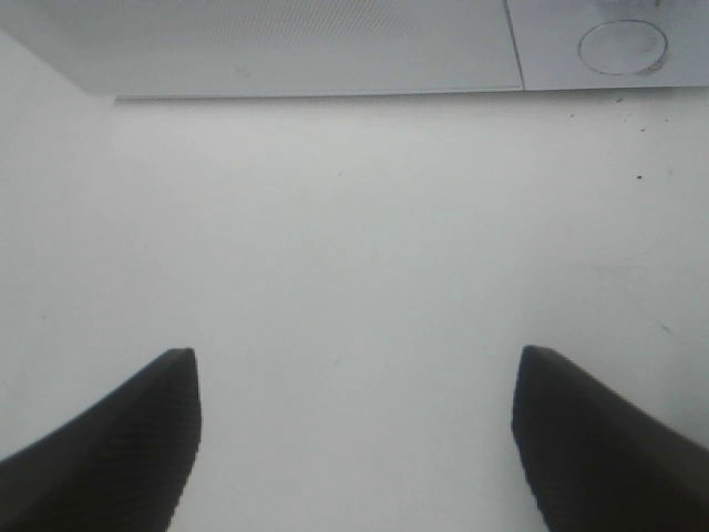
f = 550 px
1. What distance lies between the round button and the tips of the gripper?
218 mm
